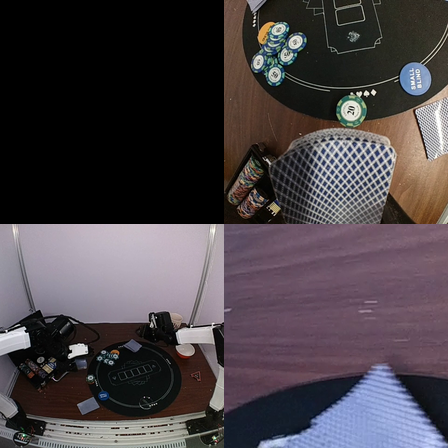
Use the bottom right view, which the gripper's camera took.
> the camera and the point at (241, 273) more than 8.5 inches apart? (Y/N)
Y
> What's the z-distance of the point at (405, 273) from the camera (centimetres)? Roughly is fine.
I'd say 27 centimetres.
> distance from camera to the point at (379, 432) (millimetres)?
220 millimetres.
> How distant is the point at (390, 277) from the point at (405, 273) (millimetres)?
roughly 12 millimetres
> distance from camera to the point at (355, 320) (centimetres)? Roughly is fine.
Somewhere near 27 centimetres.
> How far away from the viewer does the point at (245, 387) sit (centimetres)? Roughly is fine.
About 29 centimetres.
